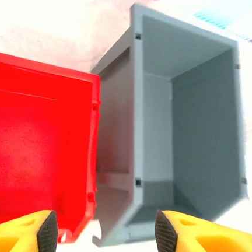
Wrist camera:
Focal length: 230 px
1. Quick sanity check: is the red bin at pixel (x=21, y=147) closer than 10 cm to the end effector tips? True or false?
false
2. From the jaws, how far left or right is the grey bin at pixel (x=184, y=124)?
Should be 4.7 in to the right.
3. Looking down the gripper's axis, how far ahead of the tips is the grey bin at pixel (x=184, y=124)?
Close to 9.8 in.
